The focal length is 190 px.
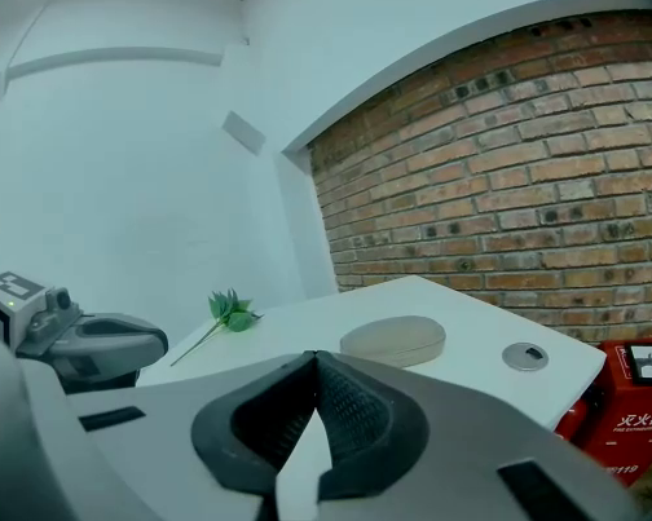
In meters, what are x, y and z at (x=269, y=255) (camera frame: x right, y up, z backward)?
(-0.267, 0.024, -0.901)

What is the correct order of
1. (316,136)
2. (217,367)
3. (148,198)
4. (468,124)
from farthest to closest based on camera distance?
(316,136), (148,198), (468,124), (217,367)

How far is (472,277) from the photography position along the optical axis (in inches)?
21.67

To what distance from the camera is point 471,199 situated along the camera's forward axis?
0.506 m

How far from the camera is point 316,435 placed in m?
0.179

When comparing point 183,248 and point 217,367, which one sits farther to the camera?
point 183,248

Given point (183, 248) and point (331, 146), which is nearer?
point (183, 248)

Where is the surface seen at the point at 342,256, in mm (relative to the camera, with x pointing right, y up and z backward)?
(79, 19, -946)

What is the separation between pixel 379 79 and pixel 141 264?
106.8 centimetres

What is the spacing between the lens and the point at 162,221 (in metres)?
0.621

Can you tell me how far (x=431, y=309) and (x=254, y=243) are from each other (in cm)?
74.9

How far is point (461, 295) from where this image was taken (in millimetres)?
440

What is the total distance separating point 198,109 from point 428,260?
124.0 centimetres

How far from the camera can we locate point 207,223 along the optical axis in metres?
0.734

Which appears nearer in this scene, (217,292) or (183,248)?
(183,248)

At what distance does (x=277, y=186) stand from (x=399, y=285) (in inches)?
26.23

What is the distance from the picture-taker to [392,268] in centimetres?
76.2

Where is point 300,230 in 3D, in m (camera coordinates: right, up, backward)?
(-0.119, 0.141, -0.910)

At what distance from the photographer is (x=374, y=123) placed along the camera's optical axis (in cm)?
65.5

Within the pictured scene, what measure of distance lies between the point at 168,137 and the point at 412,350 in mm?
1127

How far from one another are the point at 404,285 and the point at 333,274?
0.455 m

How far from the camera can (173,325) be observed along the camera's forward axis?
2.051ft

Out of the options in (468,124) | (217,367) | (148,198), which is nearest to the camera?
(217,367)
